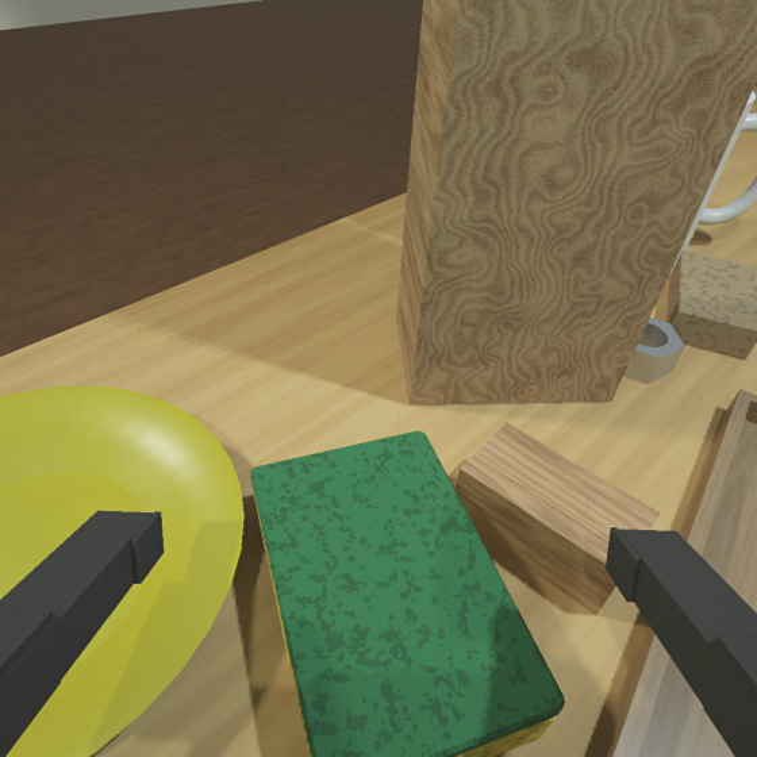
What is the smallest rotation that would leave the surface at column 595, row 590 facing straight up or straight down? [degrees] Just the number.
90
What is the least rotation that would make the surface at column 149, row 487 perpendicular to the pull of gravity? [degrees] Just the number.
29
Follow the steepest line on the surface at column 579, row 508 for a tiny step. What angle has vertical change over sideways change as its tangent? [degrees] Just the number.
0
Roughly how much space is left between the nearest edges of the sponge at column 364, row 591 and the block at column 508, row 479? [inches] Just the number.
0.2
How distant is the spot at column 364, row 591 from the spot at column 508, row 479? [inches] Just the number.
2.6
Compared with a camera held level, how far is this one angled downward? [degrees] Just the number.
42
